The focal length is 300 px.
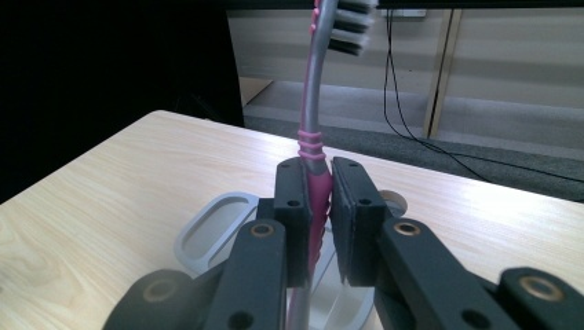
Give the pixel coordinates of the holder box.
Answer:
(222, 227)

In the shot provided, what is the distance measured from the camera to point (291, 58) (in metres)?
1.650

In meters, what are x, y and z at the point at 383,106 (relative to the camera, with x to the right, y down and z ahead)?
(0.519, -0.331, 1.671)

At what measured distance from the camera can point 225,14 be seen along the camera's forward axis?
1.230 meters

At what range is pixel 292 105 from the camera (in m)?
2.032

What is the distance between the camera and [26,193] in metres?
0.497

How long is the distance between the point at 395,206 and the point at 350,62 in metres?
1.289

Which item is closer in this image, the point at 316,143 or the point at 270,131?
the point at 316,143

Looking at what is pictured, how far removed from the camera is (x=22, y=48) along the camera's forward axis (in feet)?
3.012

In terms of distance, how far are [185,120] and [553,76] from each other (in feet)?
4.656

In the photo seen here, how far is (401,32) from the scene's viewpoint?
1327 millimetres

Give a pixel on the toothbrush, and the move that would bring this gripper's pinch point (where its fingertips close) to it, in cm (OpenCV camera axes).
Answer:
[314,171], offset (-0.1, -0.6, -1.1)

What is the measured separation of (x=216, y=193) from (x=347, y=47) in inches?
14.60

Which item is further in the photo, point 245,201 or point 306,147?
point 245,201

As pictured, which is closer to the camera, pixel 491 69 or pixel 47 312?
pixel 47 312

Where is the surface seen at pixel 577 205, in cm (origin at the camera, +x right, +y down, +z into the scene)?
(33.3, 4.6, 34.5)

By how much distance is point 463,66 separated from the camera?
1305 mm

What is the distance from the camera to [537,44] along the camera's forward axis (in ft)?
3.763

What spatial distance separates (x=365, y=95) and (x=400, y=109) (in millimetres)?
234
